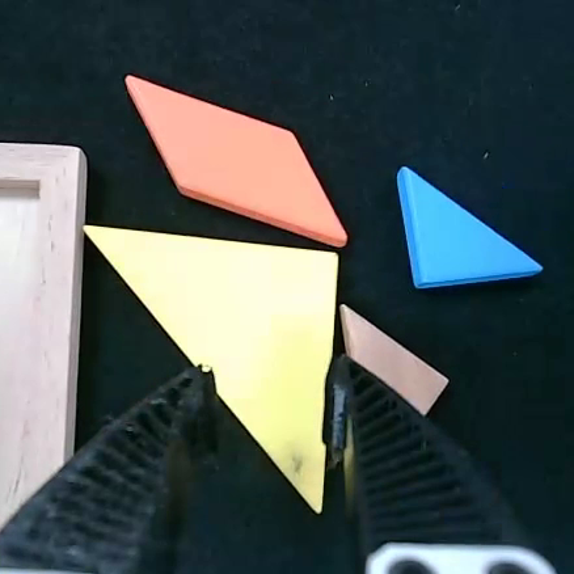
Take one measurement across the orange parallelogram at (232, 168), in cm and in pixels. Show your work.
Actual size ≈ 2.8 cm
Endpoints: (219, 207), (251, 117)
Apparent size = √((251 - 219)² + (207 - 117)²) = 96 px
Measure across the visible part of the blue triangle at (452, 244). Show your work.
Actual size ≈ 2.5 cm
Endpoints: (420, 289), (473, 216)
Apparent size = √((473 - 420)² + (289 - 216)²) = 90 px
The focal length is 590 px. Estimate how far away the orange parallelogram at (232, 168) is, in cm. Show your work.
Depth = focal length · actual size / apparent size = 590 · 2.8 / 96 = 17.2 cm
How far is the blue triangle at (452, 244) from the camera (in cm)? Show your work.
Depth = focal length · actual size / apparent size = 590 · 2.5 / 90 = 16.4 cm
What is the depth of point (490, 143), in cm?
17.8
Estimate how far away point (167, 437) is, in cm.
10.7
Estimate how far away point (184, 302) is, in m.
0.159
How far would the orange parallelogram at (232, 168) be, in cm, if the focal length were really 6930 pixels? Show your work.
Depth = focal length · actual size / apparent size = 6930 · 2.8 / 96 = 202.1 cm
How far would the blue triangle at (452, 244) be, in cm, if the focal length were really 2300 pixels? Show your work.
Depth = focal length · actual size / apparent size = 2300 · 2.5 / 90 = 63.9 cm
